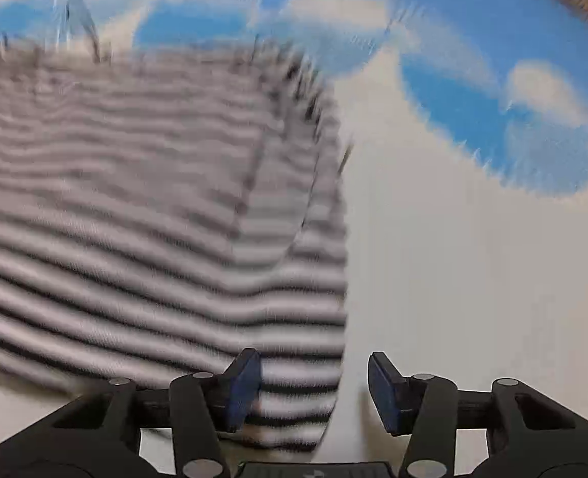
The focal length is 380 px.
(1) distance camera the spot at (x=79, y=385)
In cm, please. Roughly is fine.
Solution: 16 centimetres
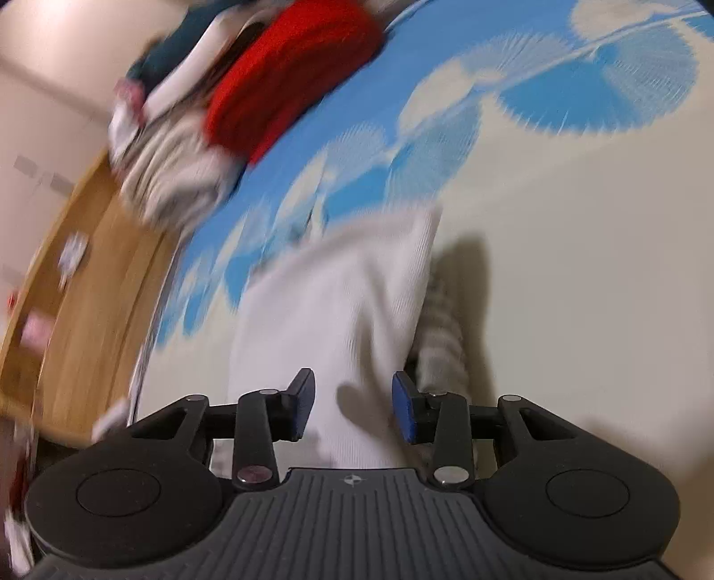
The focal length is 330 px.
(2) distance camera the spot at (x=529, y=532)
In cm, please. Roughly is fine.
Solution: 4 centimetres
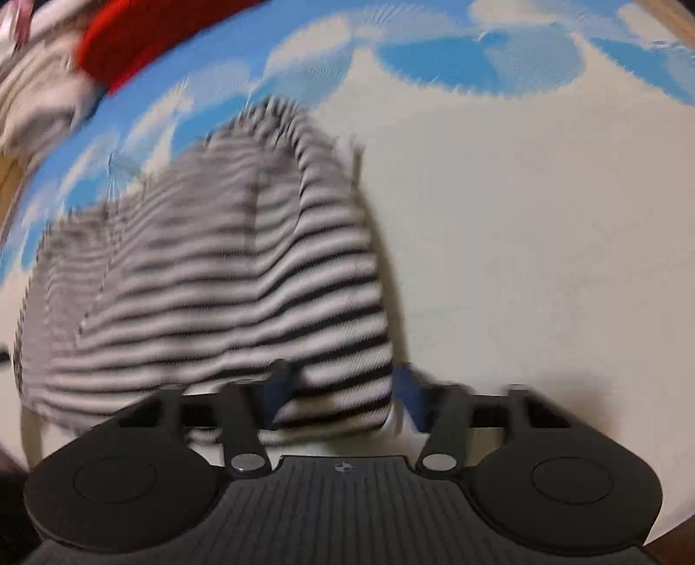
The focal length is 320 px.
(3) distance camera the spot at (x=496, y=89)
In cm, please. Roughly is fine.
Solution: 24 centimetres
